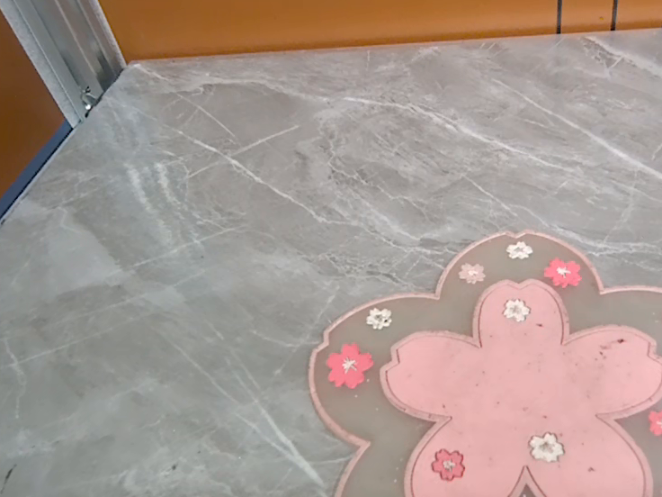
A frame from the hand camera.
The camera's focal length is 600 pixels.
1. Find how much deeper the point at (341, 176) is than the point at (617, 491) in this image.
Options: 0.15 m | 0.05 m | 0.09 m | 0.03 m
0.15 m
2. Find how much deeper the point at (290, 96) is than the point at (368, 458) in this image.
Options: 0.11 m | 0.19 m
0.19 m
3. Find how much deeper the point at (266, 252) is than the point at (486, 312) in this image.
Options: 0.06 m | 0.04 m | 0.03 m | 0.02 m
0.06 m
4. Give the depth of the point at (65, 393) relative to the camera.
Options: 0.25 m | 0.46 m
0.25 m
5. Work out how far the point at (290, 96) is from the point at (65, 393).
Options: 0.38 m | 0.06 m | 0.20 m | 0.11 m
0.20 m
6. Could you work out the distance between the point at (486, 312) and the point at (368, 458)?
Options: 0.04 m | 0.07 m
0.07 m
7. Distance between the point at (617, 491) and the point at (341, 176) please
Options: 0.20 m | 0.34 m
0.20 m
